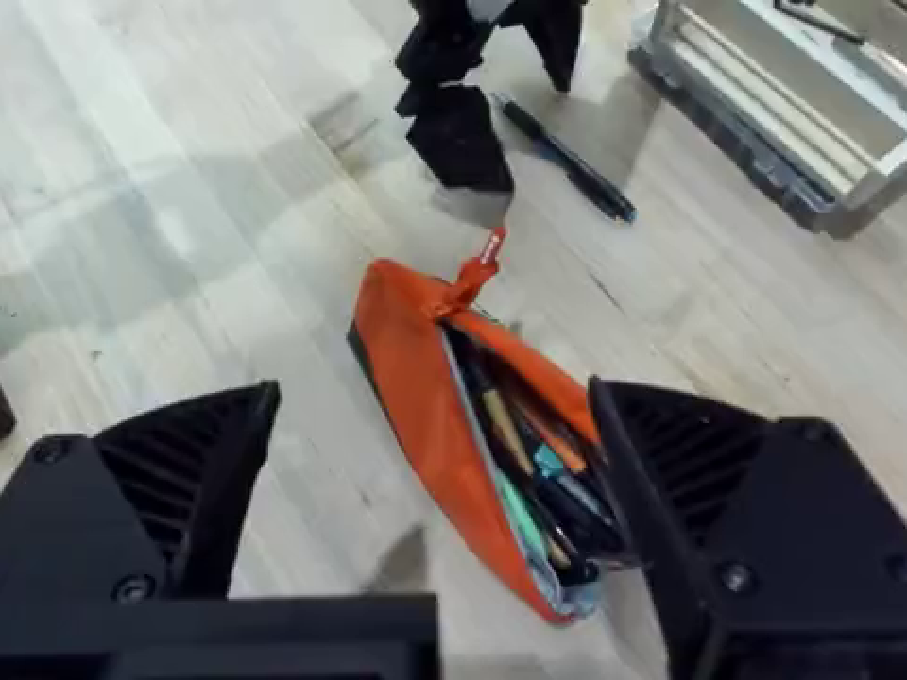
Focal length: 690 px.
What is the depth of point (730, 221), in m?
0.48
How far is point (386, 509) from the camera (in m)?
0.43
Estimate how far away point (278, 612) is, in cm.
9.7
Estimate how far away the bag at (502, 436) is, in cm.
37.0
